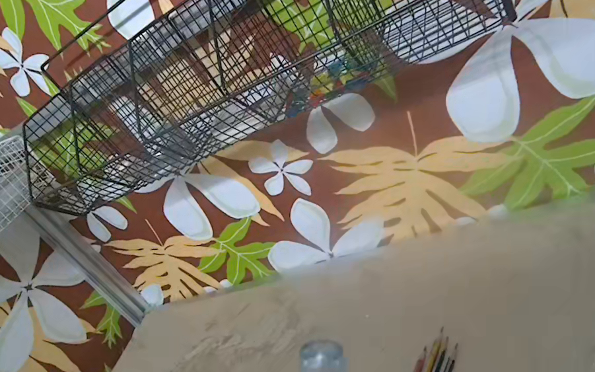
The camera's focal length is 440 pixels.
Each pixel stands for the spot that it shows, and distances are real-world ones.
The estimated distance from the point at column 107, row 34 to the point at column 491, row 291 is 55.8 cm.
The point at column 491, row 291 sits 49.1 cm from the camera.
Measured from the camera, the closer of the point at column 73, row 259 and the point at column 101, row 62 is the point at column 101, row 62.
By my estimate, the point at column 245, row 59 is 55.6 cm from the camera.
